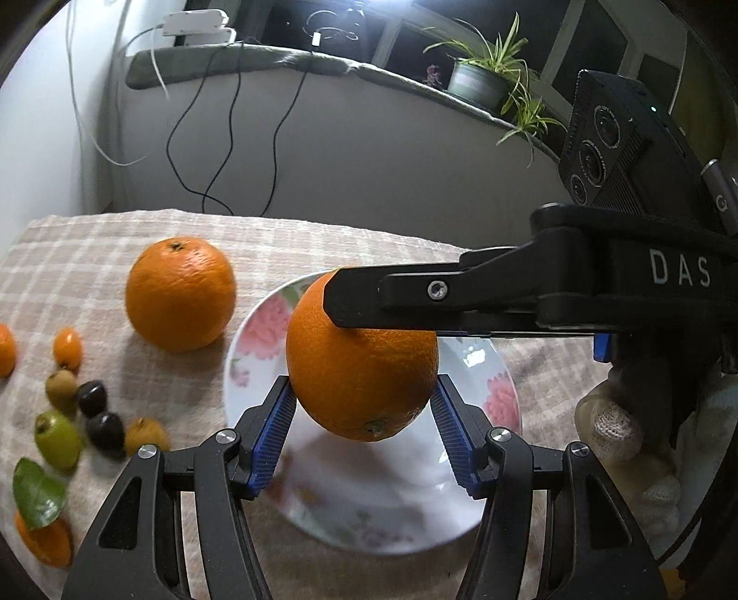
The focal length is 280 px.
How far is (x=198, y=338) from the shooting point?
5.46 inches

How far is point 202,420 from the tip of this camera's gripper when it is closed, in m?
0.094

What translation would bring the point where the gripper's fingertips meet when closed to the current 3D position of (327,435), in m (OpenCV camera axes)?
(-0.020, 0.037, 0.015)

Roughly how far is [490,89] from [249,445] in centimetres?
73.9

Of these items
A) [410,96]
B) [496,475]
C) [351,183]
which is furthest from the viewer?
[351,183]

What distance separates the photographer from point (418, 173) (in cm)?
56.4

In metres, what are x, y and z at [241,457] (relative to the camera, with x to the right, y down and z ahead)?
(-0.035, 0.043, 0.067)

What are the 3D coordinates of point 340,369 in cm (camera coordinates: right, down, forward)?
(-0.8, 2.0, 9.1)

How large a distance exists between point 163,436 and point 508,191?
81.6 cm

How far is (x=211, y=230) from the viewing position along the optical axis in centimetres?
24.1

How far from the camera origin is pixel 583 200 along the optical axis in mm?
108

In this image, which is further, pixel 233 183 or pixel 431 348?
pixel 233 183

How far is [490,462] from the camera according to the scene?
0.066 m

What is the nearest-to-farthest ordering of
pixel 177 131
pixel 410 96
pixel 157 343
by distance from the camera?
pixel 157 343 → pixel 177 131 → pixel 410 96

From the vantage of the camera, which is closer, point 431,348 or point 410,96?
point 431,348

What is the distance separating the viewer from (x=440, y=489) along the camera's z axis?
0.128m

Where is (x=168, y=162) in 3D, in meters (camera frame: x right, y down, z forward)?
(-0.367, -0.271, 0.389)

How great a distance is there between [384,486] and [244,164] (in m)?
0.540

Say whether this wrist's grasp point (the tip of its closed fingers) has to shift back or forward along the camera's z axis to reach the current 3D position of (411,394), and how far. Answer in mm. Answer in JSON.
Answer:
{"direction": "back", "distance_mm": 36}

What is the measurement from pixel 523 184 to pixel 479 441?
782 millimetres

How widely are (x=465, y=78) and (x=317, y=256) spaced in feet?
1.944

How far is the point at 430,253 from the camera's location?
0.327 meters

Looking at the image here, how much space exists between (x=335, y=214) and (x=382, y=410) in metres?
0.568

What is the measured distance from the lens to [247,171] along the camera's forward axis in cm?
46.7

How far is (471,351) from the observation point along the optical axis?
0.639ft

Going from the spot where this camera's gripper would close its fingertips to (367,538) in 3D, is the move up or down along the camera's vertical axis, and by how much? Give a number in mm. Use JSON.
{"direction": "down", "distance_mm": 63}
